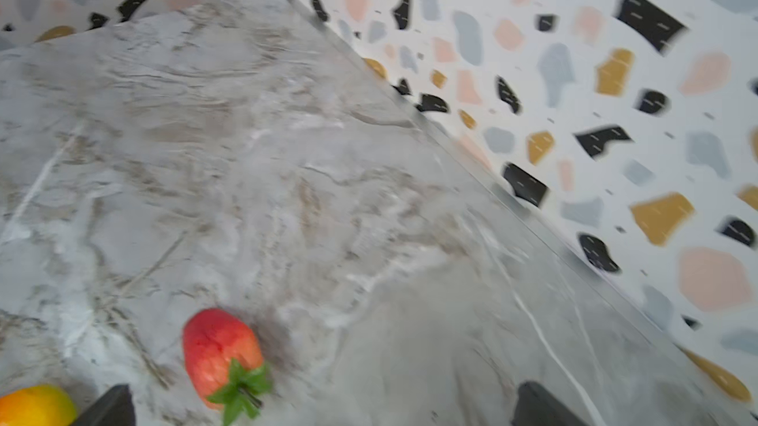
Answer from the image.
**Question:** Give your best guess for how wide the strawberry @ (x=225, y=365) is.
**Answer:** 4.7 centimeters

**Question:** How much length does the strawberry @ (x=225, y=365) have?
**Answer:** 7.3 centimeters

